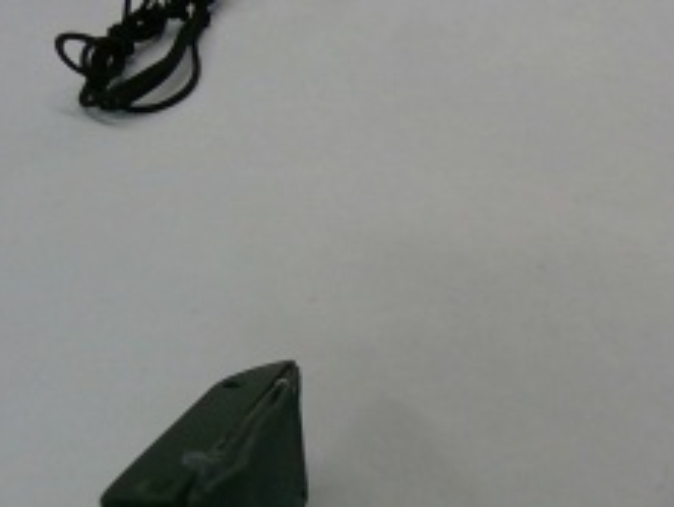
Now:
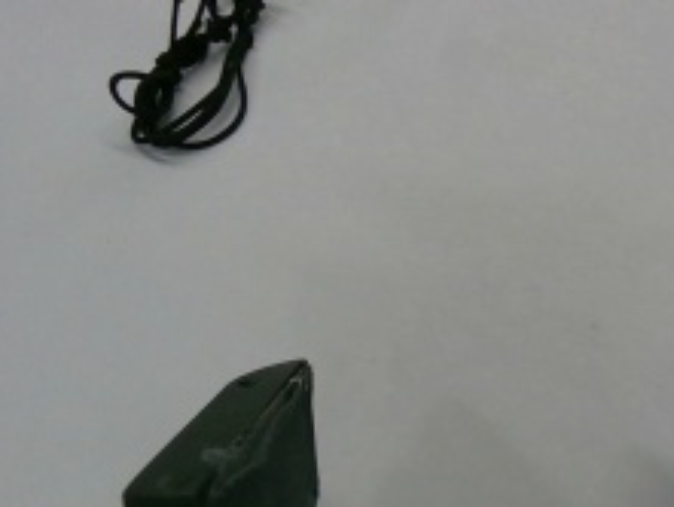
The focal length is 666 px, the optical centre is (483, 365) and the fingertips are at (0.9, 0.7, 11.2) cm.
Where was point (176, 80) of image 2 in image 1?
[128, 51]
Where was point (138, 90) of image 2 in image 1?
[86, 52]
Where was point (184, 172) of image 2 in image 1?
[131, 136]
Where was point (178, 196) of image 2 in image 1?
[122, 155]
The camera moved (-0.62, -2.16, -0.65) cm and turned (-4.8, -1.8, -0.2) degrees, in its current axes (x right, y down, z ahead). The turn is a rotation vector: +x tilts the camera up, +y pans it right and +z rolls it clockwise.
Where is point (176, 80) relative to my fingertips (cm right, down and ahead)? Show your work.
Same point in image 1: (128, 51)
Lens distortion: small
Corrected for the turn = (128, 51) rotated by (4.8, 1.8, 0.2) degrees = (141, -15)
Disparity in y = -15 - 80 = -95 px
Pixels from centre = -15 - 365 = -380 px
Depth = (focal length * move down - pixels from centre * move ahead) / disparity = (666 * (-2.16) - (-380) * (-0.65)) / (-95) = (-1438.56 - 247) / (-95) = -1685.56 / (-95) = 17.7 cm
Right of the camera = (x - centre x) * depth / focal length = (176 - 483) * 17.7 / 666 = -8.2 cm
Down from the camera = (y - centre y) * depth / focal length = (80 - 365) * 17.7 / 666 = -7.6 cm
Offset = (right, down, depth) - fingertips = (-8.2, -7.6, 17.7) - (0.9, 0.7, 11.2) = (-9.1, -8.3, 6.5) cm
Between the fingers? no
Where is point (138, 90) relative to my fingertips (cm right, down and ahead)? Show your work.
Same point in image 1: (86, 52)
Lens distortion: small
Corrected for the turn = (86, 52) rotated by (4.8, 1.8, 0.2) degrees = (98, -14)
Disparity in y = -14 - 90 = -104 px
Pixels from centre = -14 - 365 = -379 px
Depth = (focal length * move down - pixels from centre * move ahead) / disparity = (666 * (-2.16) - (-379) * (-0.65)) / (-104) = (-1438.56 - 246.35) / (-104) = -1684.91 / (-104) = 16.2 cm
Right of the camera: about -8.5 cm
Down from the camera: about -6.8 cm
Offset = (right, down, depth) - fingertips = (-8.5, -6.8, 16.2) - (0.9, 0.7, 11.2) = (-9.4, -7.5, 5.0) cm
Between the fingers? no
